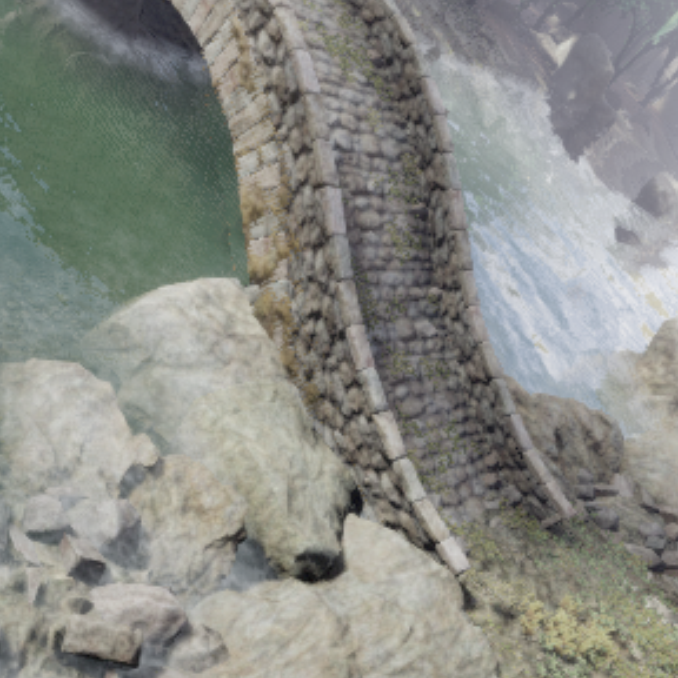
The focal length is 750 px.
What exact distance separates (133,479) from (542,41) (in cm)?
5222

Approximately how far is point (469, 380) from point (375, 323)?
8.45 ft

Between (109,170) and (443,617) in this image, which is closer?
(443,617)

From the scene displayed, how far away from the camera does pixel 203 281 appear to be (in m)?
13.1

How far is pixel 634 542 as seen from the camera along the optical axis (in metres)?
16.0

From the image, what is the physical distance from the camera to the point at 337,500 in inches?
441

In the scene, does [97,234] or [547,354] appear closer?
[97,234]

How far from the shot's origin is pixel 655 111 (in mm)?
75634

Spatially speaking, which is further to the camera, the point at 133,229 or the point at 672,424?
the point at 672,424

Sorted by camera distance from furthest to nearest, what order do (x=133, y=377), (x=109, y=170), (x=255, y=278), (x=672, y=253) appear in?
(x=672, y=253) → (x=109, y=170) → (x=255, y=278) → (x=133, y=377)

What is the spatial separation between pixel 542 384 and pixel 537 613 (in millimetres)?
14408

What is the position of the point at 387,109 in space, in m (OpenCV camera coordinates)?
(0.75, -4.18, 15.58)

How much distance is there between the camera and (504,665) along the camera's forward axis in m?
10.6

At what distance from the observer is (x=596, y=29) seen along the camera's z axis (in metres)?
79.2

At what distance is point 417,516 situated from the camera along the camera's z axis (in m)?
11.3

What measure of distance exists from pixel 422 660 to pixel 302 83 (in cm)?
864

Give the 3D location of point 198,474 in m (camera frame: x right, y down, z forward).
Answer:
(-1.85, 1.79, 9.60)

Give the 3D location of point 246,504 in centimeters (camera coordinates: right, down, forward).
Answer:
(-121, 216, 951)

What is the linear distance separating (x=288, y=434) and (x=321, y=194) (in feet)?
12.3

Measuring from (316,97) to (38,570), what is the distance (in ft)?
27.5

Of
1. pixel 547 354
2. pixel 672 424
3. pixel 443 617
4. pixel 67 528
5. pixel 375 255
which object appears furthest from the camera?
pixel 547 354

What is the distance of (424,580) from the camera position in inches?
412

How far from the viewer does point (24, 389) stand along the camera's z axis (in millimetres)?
9730
